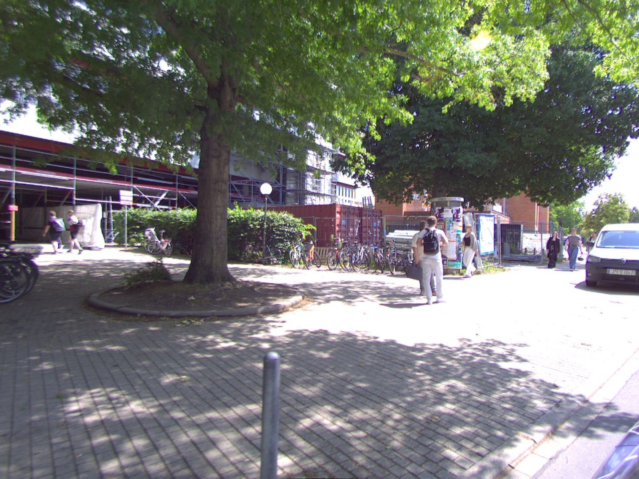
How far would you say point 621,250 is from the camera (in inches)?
414

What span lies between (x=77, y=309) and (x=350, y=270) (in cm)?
972

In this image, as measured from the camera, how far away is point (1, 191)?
22708mm

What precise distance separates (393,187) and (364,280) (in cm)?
2521

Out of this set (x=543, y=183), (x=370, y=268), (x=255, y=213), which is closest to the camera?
(x=370, y=268)

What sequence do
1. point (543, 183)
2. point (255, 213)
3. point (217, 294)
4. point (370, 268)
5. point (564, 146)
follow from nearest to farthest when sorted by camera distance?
point (217, 294)
point (370, 268)
point (255, 213)
point (564, 146)
point (543, 183)

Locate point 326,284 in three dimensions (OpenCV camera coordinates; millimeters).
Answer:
(174, 1093, 9960)

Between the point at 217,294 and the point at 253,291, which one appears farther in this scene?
the point at 253,291

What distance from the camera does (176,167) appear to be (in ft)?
38.9

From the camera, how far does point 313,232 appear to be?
18196 millimetres

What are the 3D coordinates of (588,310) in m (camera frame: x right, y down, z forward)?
(5.22, 1.34, 7.68)

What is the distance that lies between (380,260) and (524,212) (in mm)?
49125

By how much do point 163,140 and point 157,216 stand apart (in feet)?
32.6

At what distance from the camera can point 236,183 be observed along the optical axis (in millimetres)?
28221

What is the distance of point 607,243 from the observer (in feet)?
40.2

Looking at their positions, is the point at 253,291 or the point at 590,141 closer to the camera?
the point at 253,291

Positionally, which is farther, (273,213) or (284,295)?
(273,213)

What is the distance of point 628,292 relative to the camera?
9.89 metres

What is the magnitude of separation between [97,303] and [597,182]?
28899 mm

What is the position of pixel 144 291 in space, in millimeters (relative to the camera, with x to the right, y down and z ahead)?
(-3143, 910, 7175)

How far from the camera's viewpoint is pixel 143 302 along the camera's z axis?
6.44 metres

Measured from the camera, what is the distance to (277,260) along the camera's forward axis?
15933 millimetres

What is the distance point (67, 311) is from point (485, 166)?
21.9 metres
